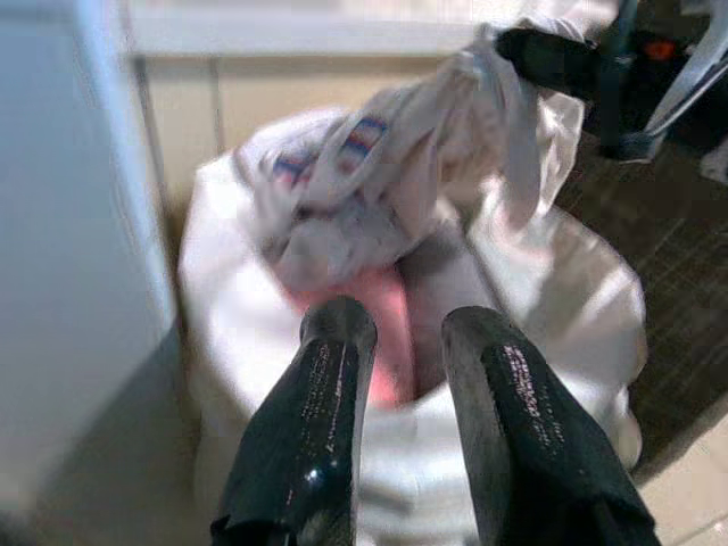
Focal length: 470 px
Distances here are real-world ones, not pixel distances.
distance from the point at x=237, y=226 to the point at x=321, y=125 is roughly 15.5 centimetres
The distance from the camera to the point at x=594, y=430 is 6.3 centimetres.
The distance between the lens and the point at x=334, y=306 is 9.7 centimetres.
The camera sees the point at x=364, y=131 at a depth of 40.5 centimetres.
